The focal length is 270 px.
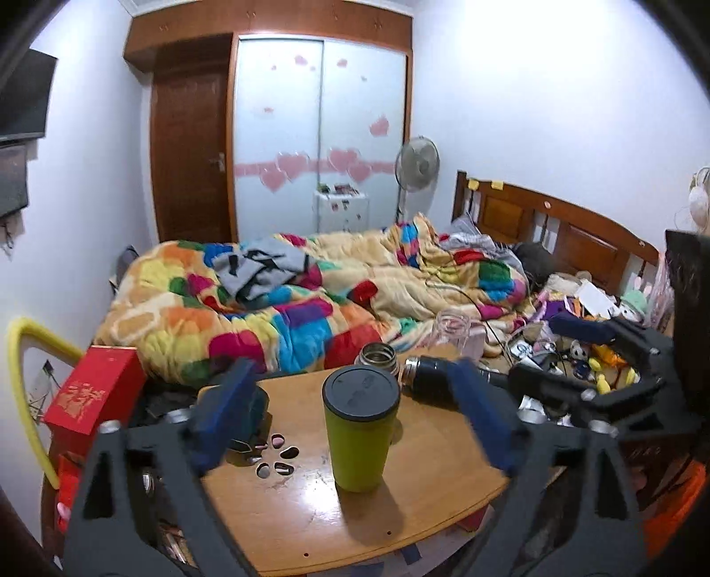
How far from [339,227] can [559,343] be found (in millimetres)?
1583

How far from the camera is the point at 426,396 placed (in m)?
0.430

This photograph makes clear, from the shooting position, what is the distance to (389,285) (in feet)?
2.703

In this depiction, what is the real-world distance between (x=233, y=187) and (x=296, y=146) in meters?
0.610

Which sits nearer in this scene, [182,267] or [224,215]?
[182,267]

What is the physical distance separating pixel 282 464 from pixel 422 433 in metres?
0.207

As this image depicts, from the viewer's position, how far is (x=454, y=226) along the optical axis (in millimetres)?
1715

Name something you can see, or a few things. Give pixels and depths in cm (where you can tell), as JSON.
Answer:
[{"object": "clear glass", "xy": [451, 329]}, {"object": "red box", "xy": [96, 391]}, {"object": "lime green cup", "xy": [358, 437], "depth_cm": 20.2}, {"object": "black flask", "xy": [437, 377], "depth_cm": 40.4}, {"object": "wooden table", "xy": [435, 484], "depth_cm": 27.9}, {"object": "cluttered bed", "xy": [311, 302], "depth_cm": 74.2}]

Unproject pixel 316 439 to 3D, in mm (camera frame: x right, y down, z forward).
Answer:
(-56, 220, 349)

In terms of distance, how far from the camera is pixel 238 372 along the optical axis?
10.3 centimetres

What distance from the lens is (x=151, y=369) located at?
1.645ft

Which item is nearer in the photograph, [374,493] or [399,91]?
[374,493]

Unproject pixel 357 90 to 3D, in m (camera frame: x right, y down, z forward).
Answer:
(0.020, -1.683, 1.902)

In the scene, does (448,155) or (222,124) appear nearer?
(448,155)

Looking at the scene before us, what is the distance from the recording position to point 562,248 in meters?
1.082

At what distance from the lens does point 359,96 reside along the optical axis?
193.0 cm

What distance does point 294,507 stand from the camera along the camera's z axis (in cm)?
24.7

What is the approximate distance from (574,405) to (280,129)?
2.330 metres
